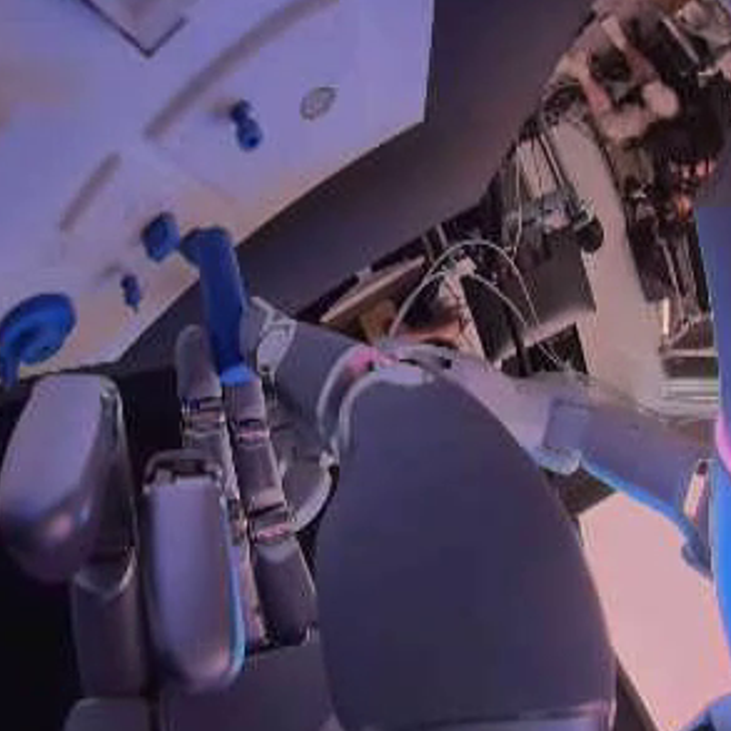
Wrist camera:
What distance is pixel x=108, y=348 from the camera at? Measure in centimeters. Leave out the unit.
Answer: 29.8
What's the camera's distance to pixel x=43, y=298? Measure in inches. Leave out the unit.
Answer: 6.4
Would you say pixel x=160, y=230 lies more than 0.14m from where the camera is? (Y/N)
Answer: Y.
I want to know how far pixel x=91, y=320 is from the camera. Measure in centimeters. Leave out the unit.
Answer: 23.3
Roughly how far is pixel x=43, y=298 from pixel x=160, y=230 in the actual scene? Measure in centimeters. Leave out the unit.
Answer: 9.2
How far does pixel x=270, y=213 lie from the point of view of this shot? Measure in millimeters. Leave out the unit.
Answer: 293
